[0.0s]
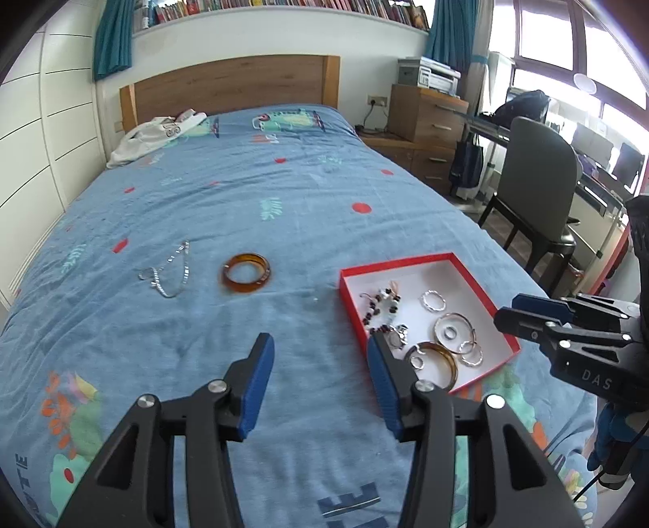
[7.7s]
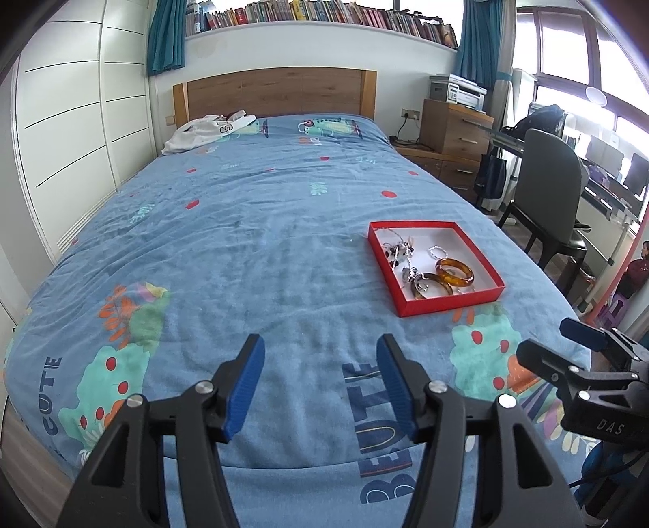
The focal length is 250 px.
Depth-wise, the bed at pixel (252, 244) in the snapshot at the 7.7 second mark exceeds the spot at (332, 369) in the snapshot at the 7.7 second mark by 0.17 meters.
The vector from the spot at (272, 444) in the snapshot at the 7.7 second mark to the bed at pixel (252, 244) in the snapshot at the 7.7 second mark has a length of 0.35 meters.
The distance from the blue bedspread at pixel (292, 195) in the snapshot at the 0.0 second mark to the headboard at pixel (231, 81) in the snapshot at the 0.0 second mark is 1.35 meters.
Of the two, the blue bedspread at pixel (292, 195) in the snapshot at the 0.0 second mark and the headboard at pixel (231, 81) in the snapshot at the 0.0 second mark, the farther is the headboard.
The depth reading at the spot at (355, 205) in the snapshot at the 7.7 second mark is 0.60 meters.
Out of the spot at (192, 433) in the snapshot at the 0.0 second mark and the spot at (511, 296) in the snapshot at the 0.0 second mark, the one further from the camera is the spot at (511, 296) in the snapshot at the 0.0 second mark.
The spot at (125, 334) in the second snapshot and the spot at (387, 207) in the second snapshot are 0.63 meters apart.
